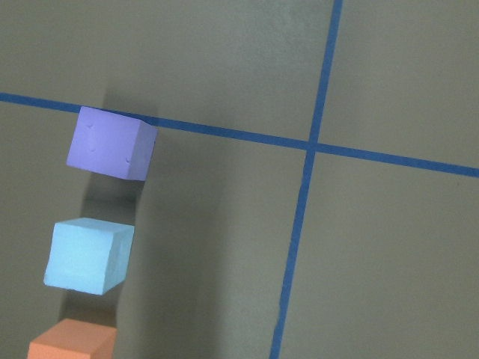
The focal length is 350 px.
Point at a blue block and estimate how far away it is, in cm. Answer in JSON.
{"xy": [90, 248], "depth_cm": 32.9}
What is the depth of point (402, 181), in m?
0.377
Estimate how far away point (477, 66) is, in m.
0.378
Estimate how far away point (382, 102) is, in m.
0.381
